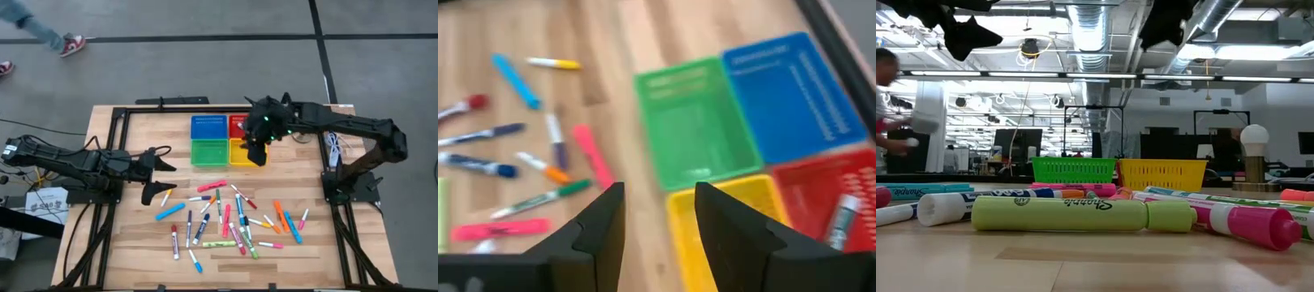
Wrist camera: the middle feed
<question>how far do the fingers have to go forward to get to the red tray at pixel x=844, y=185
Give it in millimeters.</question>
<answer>About 205 millimeters.</answer>
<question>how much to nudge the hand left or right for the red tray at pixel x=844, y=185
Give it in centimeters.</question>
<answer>For the red tray at pixel x=844, y=185: 24.3 centimeters to the right.</answer>
